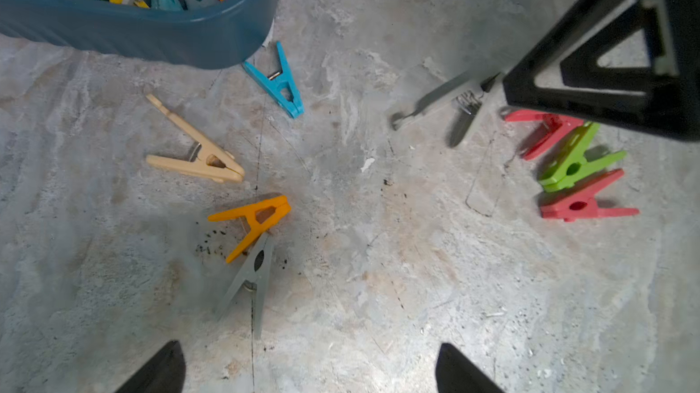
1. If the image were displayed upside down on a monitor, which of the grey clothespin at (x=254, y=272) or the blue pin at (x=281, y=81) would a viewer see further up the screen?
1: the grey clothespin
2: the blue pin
1
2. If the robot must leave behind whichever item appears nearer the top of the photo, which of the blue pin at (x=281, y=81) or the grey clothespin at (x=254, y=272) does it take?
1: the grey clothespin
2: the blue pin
1
